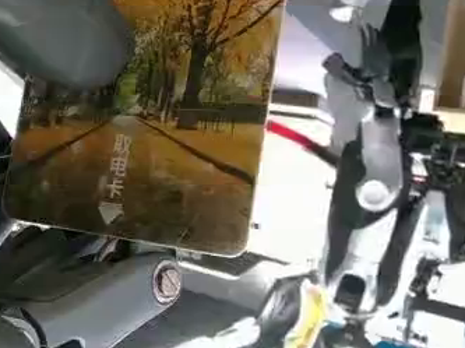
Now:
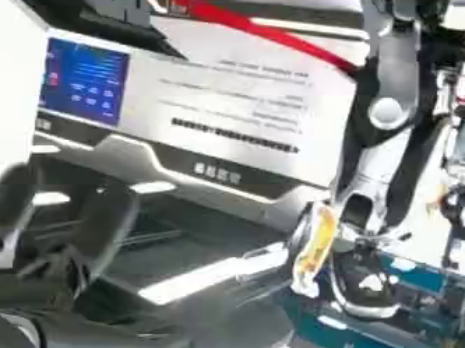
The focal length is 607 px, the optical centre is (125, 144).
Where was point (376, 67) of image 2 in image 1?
[359, 152]
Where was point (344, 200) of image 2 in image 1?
[336, 280]
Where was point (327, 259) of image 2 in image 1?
[318, 338]
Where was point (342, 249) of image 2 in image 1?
[332, 328]
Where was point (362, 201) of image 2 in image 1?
[355, 281]
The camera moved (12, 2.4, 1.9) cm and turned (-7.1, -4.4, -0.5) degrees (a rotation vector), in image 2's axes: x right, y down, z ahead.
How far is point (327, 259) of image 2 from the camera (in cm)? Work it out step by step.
Same point in image 1: (318, 338)
Lens distortion: small
With the camera's turn undone = (318, 338) rotated by (7.1, 4.4, 0.5) degrees = (362, 264)
Parallax in x = 362 - 327 = 35 px
Pixels from centre = 362 - 125 = 237 px
Depth = (focal length * move right - pixels from centre * move ahead) / parallax = (607 * 12 - 237 * 1.9) / 35 = (7284 - 450.3) / 35 = 6833.7 / 35 = 195.2 cm
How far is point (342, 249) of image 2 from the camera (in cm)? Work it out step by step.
Same point in image 1: (332, 328)
Lens distortion: small
With the camera's turn undone = (332, 328) rotated by (7.1, 4.4, 0.5) degrees = (377, 255)
Parallax in x = 377 - 342 = 35 px
Pixels from centre = 377 - 125 = 252 px
Depth = (focal length * move right - pixels from centre * move ahead) / parallax = (607 * 12 - 252 * 1.9) / 35 = (7284 - 478.8) / 35 = 6805.2 / 35 = 194.4 cm
